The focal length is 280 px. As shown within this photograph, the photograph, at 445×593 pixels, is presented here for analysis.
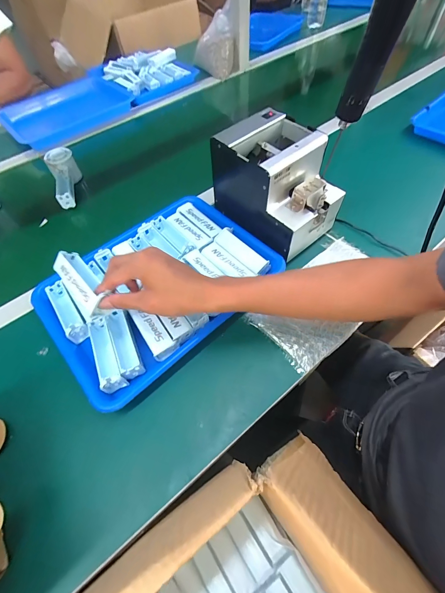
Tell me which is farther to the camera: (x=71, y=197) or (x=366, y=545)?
(x=71, y=197)

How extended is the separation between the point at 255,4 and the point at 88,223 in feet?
5.486

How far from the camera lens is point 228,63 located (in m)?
0.872

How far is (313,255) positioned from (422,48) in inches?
69.87

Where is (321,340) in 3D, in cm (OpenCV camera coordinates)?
(13.7, 6.1, 38.5)

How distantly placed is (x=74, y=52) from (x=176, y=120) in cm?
113.6

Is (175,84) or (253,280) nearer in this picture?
(253,280)

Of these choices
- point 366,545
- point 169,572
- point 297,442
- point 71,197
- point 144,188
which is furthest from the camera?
point 144,188

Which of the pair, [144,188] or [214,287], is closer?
[214,287]

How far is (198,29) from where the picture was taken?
1170 millimetres

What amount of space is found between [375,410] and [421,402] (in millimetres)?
151

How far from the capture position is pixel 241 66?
908 millimetres

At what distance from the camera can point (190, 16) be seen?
1.115m

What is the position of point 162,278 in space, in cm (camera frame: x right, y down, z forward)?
(-6.7, -2.0, 30.9)

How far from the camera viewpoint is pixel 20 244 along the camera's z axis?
559 mm

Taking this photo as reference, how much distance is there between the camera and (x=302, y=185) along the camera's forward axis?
40.9 cm

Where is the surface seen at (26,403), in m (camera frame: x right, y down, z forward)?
(-0.258, 0.140, 0.364)

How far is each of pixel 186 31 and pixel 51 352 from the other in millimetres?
1444

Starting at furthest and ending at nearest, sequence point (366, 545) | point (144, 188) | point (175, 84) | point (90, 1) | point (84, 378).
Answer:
point (90, 1)
point (175, 84)
point (144, 188)
point (84, 378)
point (366, 545)

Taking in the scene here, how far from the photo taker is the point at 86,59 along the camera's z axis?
1.481 meters

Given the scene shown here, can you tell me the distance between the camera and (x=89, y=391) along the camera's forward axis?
34.6cm

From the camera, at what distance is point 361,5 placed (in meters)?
1.154

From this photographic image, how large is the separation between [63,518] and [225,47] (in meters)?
1.134
